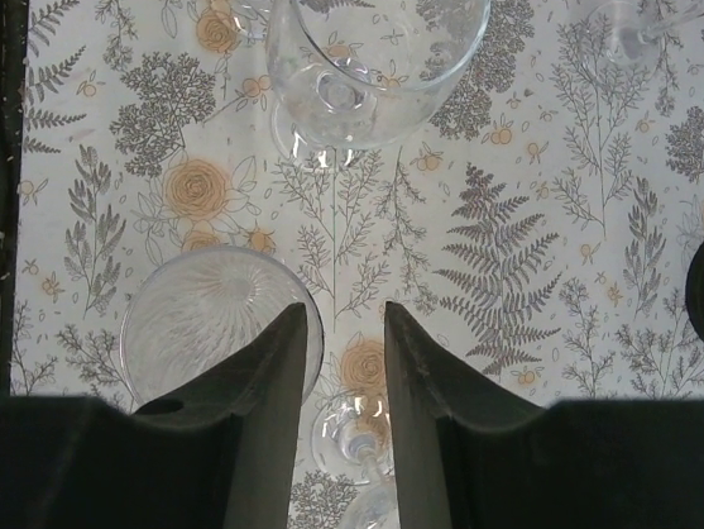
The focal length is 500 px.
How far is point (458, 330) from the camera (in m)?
0.365
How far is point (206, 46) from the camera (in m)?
0.327
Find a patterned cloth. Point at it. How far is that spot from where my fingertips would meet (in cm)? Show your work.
Where the fingertips would meet: pixel (344, 314), depth ≈ 14.9 cm
Patterned cloth: pixel (539, 222), depth ≈ 37.3 cm
Forward = object depth - fingertip depth = 37.3 - 14.9 = 22.4 cm
Right of the fingertips ≈ 14.4 cm
Down from the fingertips ≈ -4.0 cm
Total distance = √(forward² + right² + down²) = √(22.4² + 14.4² + (-4.0)²) = 26.9 cm
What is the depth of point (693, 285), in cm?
39.2
